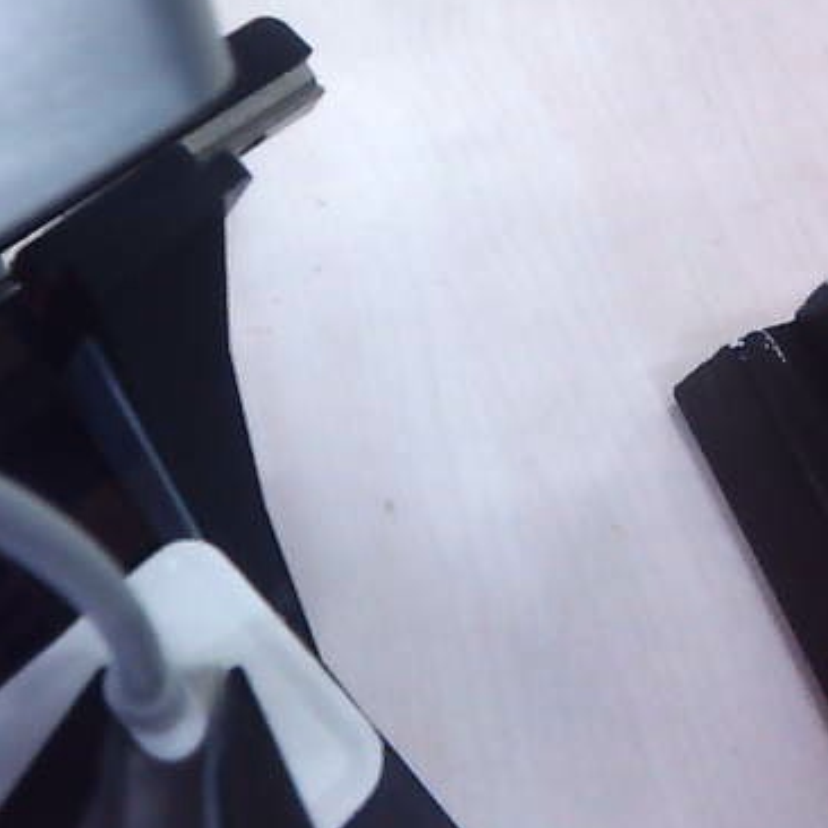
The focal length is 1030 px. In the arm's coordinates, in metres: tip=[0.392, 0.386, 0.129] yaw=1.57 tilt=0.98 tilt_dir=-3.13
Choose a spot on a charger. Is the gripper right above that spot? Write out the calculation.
Charger: at (308, 725)
Spot straight below the gripper: (165, 704)
Offset right in the picture ≈ 0.013 m
Offset up in the picture ≈ -0.002 m
Picture right, in the arm's axes = (cos(yaw), sin(yaw)) = (cos(1.57), sin(1.57)) = (0.001, 1.000)
Picture up, in the arm's axes = (-sin(yaw), cos(yaw)) = (-1.000, 0.001)
Move = offset right × picture right + offset up × picture up = 0.013 × (0.001, 1.000) + (-0.002) × (-1.000, 0.001) = (0.002, 0.013) m
Goal = tip + move = (0.392, 0.386) + (0.002, 0.013) = (0.394, 0.399) m
Distance to move = √(0.002² + 0.013²) = 0.013 m
Lined up (within 0.02 m)? 0.013 < 0.02, so yes
